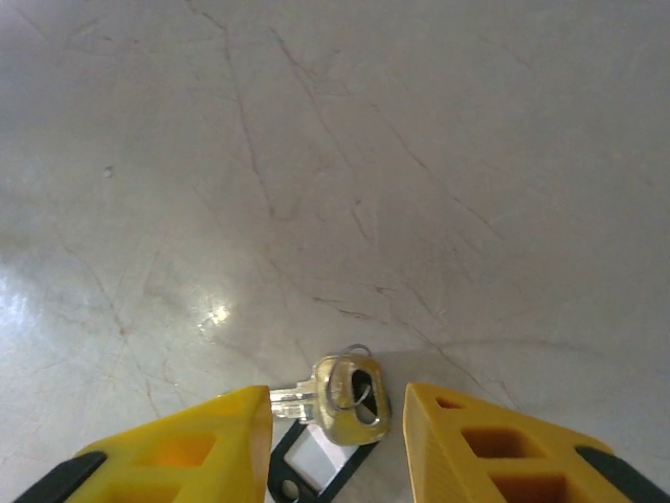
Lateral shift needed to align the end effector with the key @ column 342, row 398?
Right: 2 millimeters
